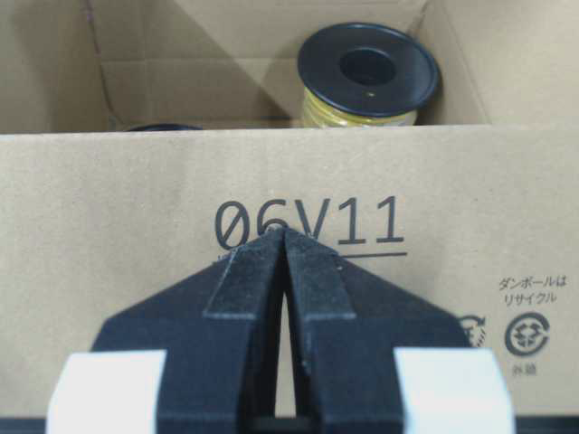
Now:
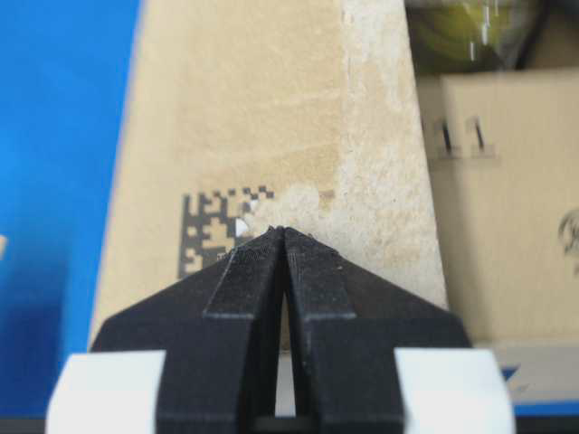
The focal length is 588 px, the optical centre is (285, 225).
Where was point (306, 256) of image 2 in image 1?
on the gripper
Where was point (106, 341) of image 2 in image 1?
on the gripper
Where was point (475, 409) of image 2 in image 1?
on the gripper
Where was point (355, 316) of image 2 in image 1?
on the gripper
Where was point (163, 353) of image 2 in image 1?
on the gripper
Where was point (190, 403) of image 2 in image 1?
on the gripper
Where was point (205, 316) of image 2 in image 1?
on the gripper
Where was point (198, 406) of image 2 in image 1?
on the gripper
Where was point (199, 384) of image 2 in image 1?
on the gripper
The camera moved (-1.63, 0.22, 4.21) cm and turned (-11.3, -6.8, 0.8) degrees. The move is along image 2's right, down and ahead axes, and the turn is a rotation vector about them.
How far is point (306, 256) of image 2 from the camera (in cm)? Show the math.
In image 1: it moves with the camera, so can't triangulate
Depth: about 13.2 cm
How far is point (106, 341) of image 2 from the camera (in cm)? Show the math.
In image 1: it moves with the camera, so can't triangulate
Depth: about 8.9 cm
